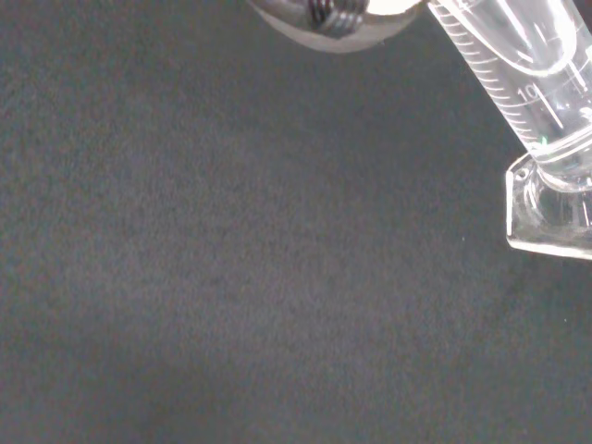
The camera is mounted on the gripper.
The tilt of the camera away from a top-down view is 19 degrees.
